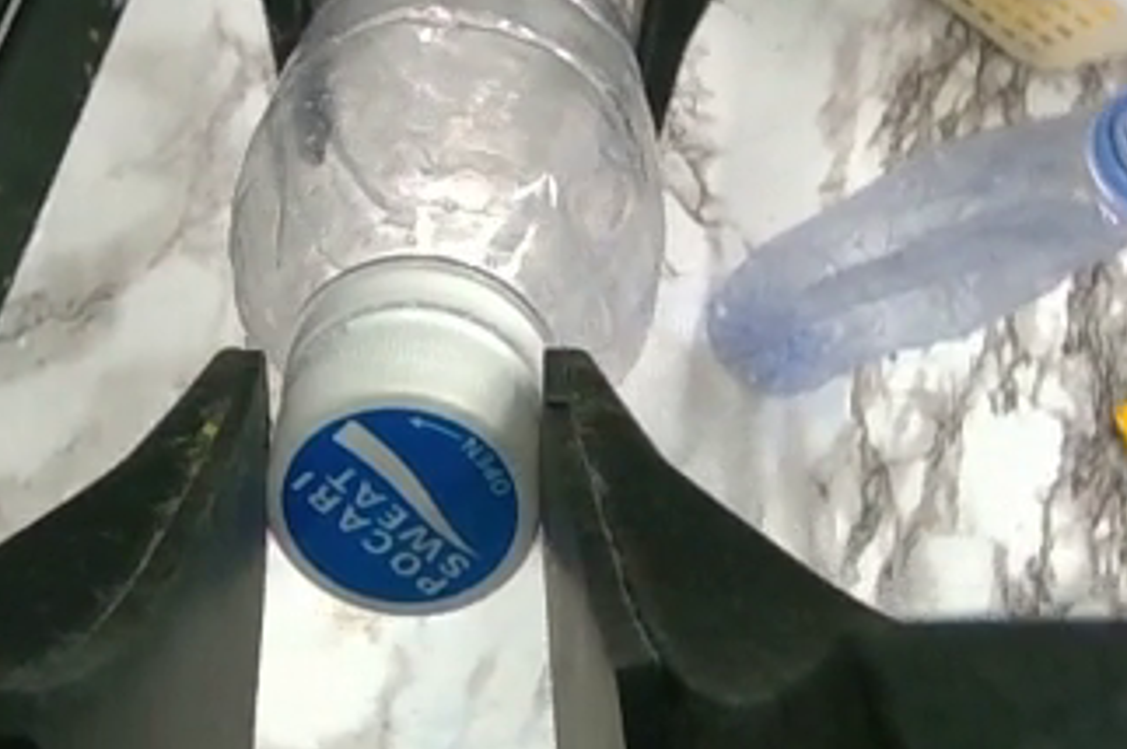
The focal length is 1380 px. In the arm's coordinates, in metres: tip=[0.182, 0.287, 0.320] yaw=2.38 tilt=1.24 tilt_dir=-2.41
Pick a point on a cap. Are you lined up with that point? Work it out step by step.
Cap: at (414, 362)
Going straight down, the gripper lands at: (217, 604)
Gap right in the picture: about -0.001 m
Gap up in the picture: about 0.000 m
Picture right, in the arm's axes = (cos(yaw), sin(yaw)) = (cos(2.38), sin(2.38)) = (-0.724, 0.690)
Picture up, in the arm's axes = (-sin(yaw), cos(yaw)) = (-0.690, -0.724)
Move = gap right * picture right + gap up * picture up = -0.001 * (-0.724, 0.690) + 0.000 * (-0.690, -0.724) = (0.001, -0.001) m
Goal = tip + move = (0.182, 0.287) + (0.001, -0.001) = (0.183, 0.286) m
Length of the move = sqrt(0.001^2 + (-0.001)^2) = 0.001 m
Lined up (within 0.02 m)? 0.001 < 0.02, so yes
